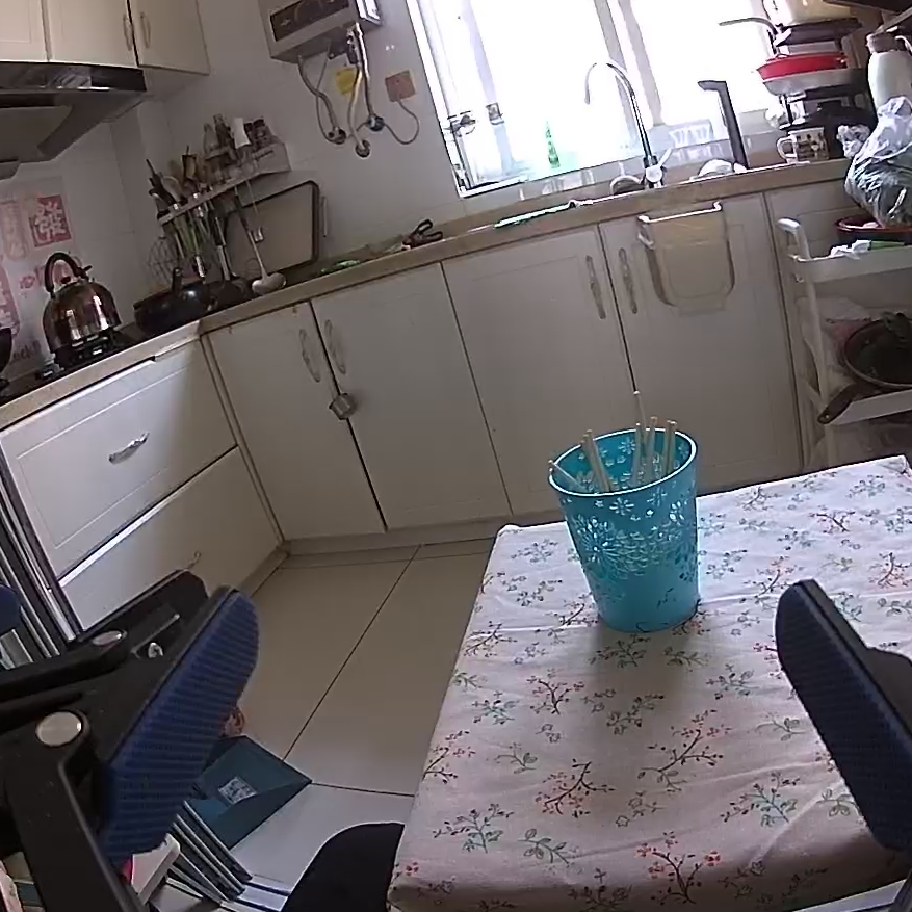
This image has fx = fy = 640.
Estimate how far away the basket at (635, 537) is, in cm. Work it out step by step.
Real size ≈ 10.7 cm
Opposite edges: (574, 544), (696, 528)
Size in pixels = sqrt((696 - 574)^2 + (544 - 528)^2) = 123 px
Distance = focal length * real size / size in pixels = 640 * 10.7 / 123 = 55.7 cm
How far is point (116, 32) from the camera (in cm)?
142.8
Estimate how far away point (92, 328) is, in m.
1.464
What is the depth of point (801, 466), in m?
1.415
